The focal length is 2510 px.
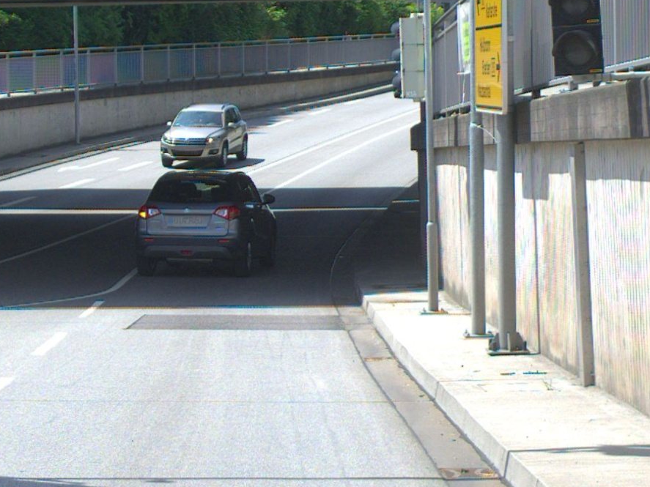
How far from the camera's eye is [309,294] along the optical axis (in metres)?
33.4

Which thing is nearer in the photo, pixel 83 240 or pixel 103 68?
pixel 83 240

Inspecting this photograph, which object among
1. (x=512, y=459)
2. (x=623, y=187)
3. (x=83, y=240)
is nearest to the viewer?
(x=512, y=459)

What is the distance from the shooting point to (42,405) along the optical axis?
1830 cm

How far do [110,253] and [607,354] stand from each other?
81.5 ft

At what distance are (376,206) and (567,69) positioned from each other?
33.8 m

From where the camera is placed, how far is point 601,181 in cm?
1808

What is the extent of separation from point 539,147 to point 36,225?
28.1 metres

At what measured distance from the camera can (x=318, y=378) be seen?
21.0 metres

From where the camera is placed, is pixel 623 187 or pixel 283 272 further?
pixel 283 272

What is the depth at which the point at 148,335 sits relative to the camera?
26052mm

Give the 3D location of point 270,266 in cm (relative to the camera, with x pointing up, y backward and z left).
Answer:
(-36, -3868, 84)

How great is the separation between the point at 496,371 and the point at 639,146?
3658 mm

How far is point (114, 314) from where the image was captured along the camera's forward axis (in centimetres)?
2959

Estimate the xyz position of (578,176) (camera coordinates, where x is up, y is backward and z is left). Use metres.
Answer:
(0.54, -20.30, -2.05)

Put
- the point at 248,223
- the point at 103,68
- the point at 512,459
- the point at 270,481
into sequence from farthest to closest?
the point at 103,68, the point at 248,223, the point at 512,459, the point at 270,481

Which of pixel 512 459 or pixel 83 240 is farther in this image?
pixel 83 240

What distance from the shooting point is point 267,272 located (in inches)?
1498

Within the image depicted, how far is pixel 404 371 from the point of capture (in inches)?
863

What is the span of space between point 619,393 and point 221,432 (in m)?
2.80

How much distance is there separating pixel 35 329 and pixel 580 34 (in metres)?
8.96

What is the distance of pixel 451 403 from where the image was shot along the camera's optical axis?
18.6 metres

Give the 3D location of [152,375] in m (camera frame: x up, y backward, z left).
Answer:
(-1.12, -21.43, 1.47)
